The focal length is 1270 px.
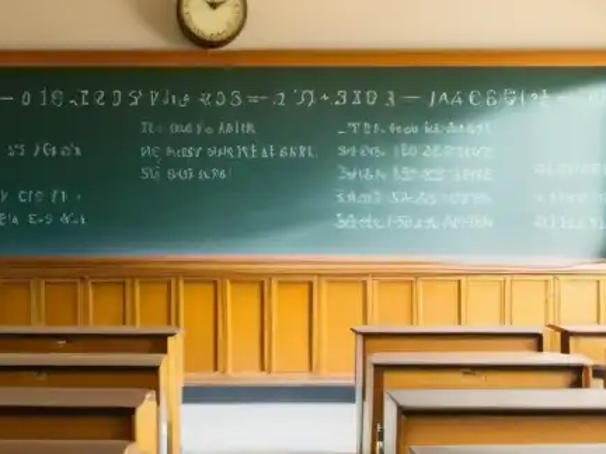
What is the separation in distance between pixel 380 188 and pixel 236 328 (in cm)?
116

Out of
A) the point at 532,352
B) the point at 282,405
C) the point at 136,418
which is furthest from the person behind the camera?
the point at 282,405

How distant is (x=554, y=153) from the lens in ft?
23.8

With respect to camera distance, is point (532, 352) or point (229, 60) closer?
point (532, 352)

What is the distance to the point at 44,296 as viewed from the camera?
6902mm

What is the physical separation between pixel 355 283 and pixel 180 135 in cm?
131

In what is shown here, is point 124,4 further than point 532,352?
Yes

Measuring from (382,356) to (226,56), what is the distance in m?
3.00

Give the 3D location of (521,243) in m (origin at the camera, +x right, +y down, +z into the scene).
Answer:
(1.24, 0.09, 7.25)

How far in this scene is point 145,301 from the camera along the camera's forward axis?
6.88 metres

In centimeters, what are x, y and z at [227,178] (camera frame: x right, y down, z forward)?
(-43, -27, 720)

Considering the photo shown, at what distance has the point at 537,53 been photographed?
7.17 metres

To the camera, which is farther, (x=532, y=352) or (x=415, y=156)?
(x=415, y=156)

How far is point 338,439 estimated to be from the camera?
575 cm

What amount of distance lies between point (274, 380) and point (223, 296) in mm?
532

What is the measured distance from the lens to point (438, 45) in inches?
282

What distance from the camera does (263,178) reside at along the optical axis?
721 cm

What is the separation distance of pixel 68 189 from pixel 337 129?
1.56m

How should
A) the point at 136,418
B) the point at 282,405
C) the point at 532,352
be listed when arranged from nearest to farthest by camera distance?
the point at 136,418 < the point at 532,352 < the point at 282,405

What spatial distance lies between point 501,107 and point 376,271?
120 centimetres

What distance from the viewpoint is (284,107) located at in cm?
718

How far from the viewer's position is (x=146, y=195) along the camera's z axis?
720 cm

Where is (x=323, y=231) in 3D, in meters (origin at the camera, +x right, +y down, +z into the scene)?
(0.11, 0.03, 7.22)
